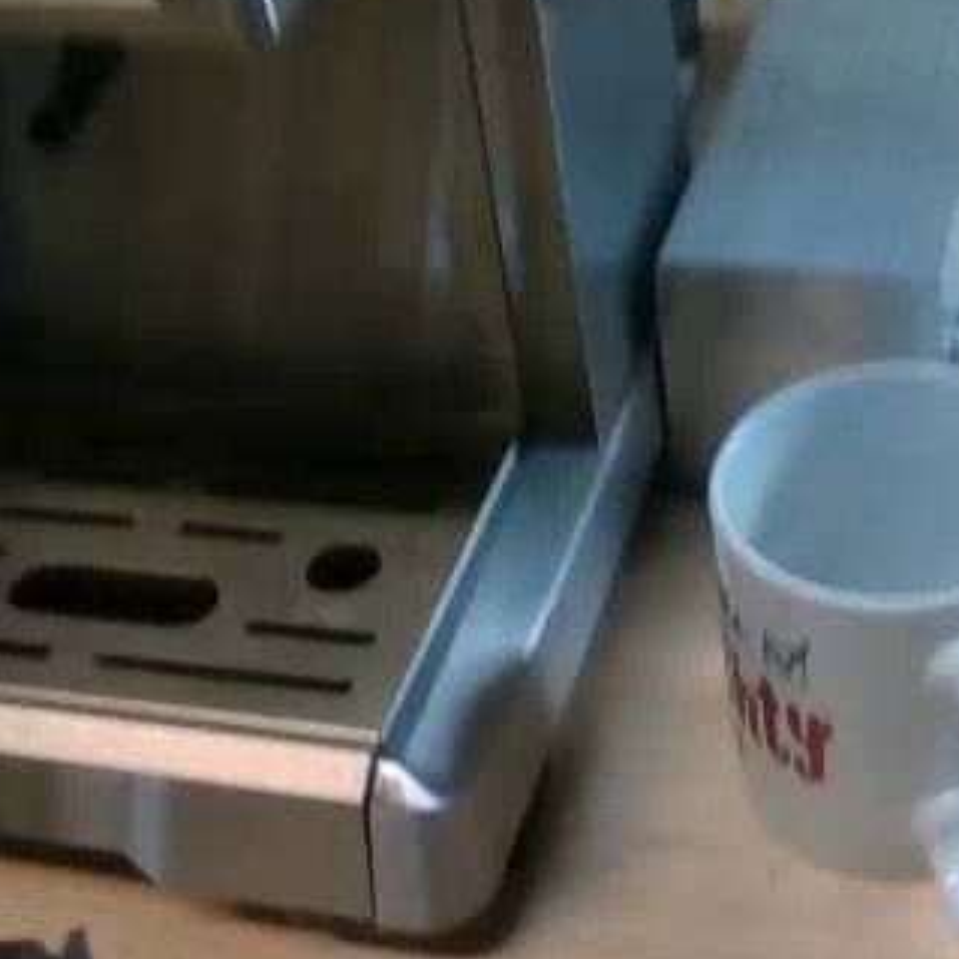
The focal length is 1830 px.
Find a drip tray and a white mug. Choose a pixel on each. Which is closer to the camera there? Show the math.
Drip tray: at (16, 581), depth ≈ 46.8 cm
White mug: at (888, 626), depth ≈ 37.2 cm
Compare the depths: 37.2 < 46.8
Answer: white mug
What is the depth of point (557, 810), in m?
0.462
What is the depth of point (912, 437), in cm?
43.0
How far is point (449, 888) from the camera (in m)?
0.415
